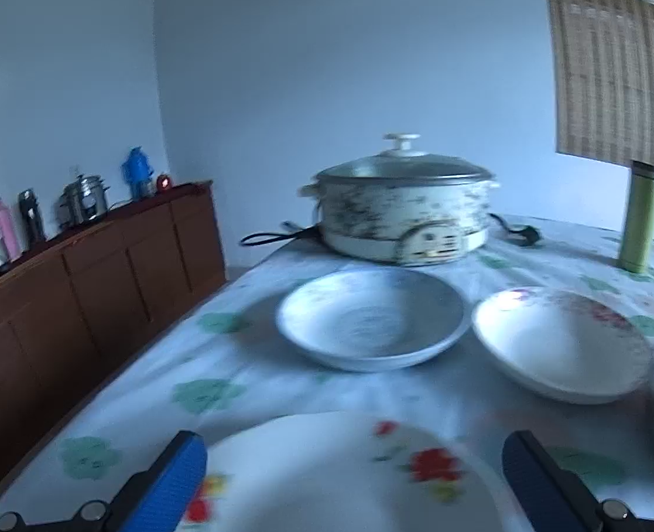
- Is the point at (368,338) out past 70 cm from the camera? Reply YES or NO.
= NO
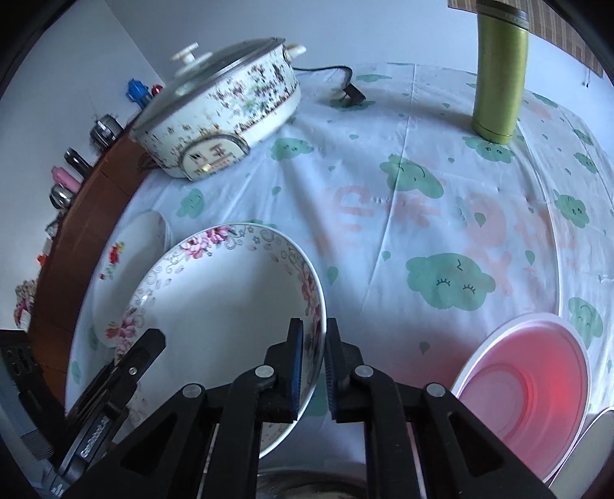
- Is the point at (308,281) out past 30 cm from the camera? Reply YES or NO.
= NO
